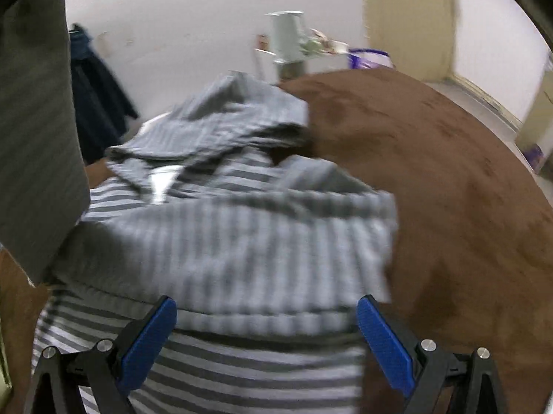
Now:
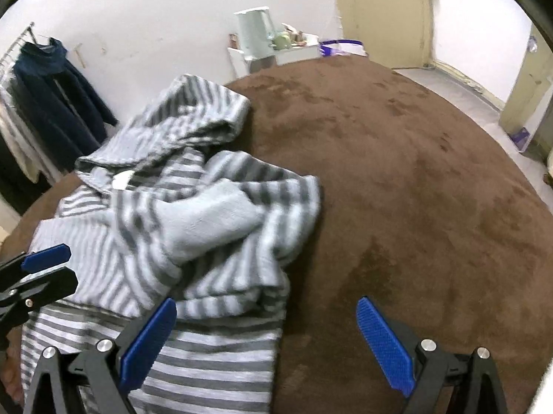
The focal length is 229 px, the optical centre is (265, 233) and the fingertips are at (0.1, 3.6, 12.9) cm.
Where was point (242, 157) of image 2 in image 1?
[325, 166]
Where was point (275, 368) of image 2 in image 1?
[362, 383]
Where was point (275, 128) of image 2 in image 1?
[339, 138]
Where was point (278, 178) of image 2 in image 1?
[358, 191]
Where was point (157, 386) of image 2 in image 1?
[222, 410]
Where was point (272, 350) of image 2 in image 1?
[359, 366]
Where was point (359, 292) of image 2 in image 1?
[431, 306]
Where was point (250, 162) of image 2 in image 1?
[333, 172]
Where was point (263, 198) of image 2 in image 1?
[347, 210]
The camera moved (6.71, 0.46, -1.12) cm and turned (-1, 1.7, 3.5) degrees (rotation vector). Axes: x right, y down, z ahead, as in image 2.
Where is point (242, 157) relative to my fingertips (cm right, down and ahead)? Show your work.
Same point in image 1: (325, 166)
Lens distortion: small
Without the rotation = (325, 166) rotated by (1, -1.7, -3.5) degrees = (314, 159)
Shift in x = 314 - 242 = 72 px
Pixels from centre = 314 - 265 = 49 px
Depth = (focal length · move right - pixels from centre · move ahead) / shift = (229 · 6.71 - 49 · (-1.12)) / 72 = (1536.59 - (-54.88)) / 72 = 1591.47 / 72 = 22.1 cm
Right of the camera ≈ -2.3 cm
Down from the camera ≈ -7.6 cm
From the fingertips = (right, down, depth) - fingertips = (-2.3, -7.6, 22.1) - (0.1, 3.6, 12.9) = (-2.4, -11.2, 9.2) cm
Between the fingers? no
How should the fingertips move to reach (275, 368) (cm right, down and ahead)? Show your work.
Same point in image 1: (362, 383)
Lens distortion: too large to triangulate
Depth by eye ≈ 15.2 cm
Right of the camera ≈ 0.8 cm
Down from the camera ≈ 10.3 cm
From the fingertips = (right, down, depth) - fingertips = (0.8, 10.3, 15.2) - (0.1, 3.6, 12.9) = (0.7, 6.7, 2.3) cm
Between the fingers? no
